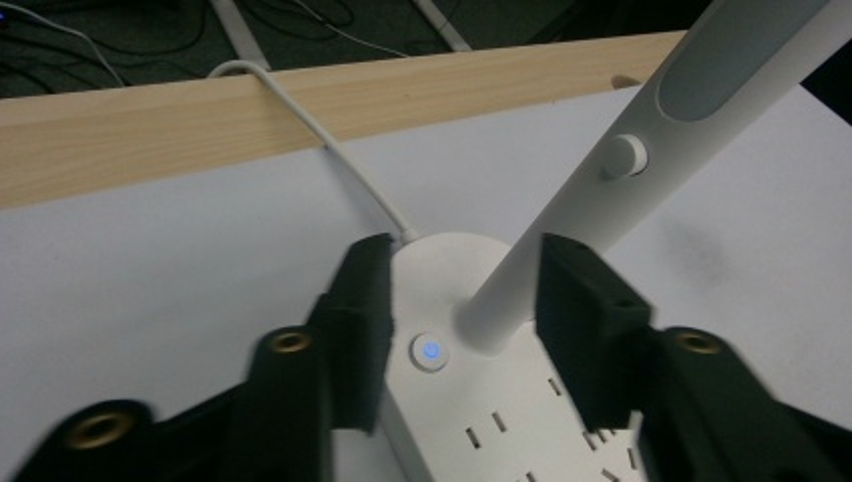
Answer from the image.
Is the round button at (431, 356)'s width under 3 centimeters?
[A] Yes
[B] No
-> A
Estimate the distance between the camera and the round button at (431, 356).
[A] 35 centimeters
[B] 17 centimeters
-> B
